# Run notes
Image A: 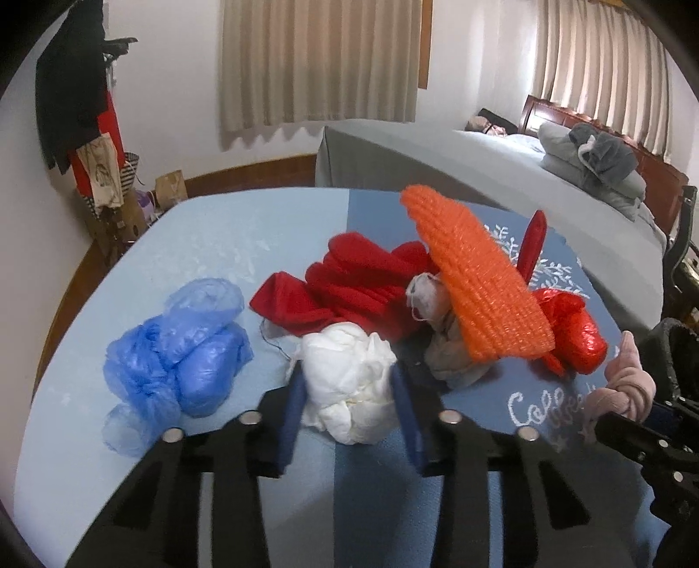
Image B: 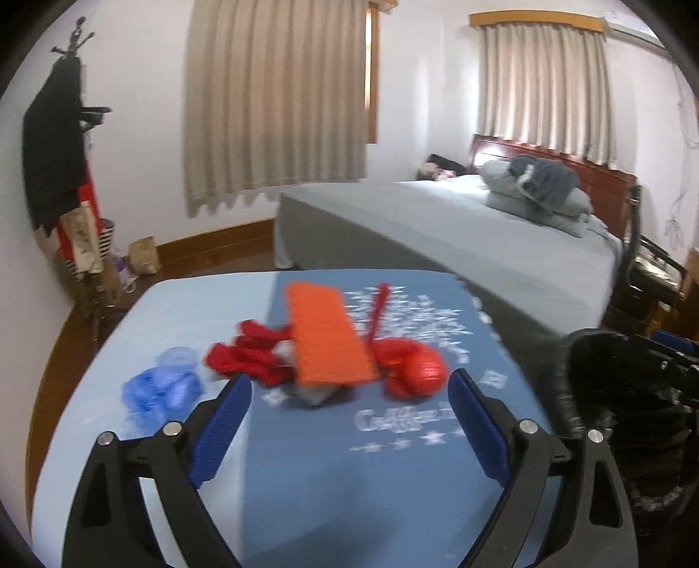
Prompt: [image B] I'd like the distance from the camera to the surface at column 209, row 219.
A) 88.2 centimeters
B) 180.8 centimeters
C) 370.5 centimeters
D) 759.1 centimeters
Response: B

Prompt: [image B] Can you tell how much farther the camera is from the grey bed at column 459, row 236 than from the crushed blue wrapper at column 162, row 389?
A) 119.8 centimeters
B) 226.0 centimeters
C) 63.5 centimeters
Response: C

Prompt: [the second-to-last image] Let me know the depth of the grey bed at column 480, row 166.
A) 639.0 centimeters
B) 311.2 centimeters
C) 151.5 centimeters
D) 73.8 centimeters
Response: D

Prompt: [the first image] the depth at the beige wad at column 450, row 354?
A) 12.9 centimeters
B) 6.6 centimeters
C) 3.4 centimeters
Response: A

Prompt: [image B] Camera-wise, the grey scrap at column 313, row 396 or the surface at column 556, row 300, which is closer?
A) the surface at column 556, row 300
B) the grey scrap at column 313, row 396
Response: B

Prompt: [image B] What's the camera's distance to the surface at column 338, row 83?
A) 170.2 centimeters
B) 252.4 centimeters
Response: A

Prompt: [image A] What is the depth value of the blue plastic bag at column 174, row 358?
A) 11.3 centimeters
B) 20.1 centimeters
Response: A

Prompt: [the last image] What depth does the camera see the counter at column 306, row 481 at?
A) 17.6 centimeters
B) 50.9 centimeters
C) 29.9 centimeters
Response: A

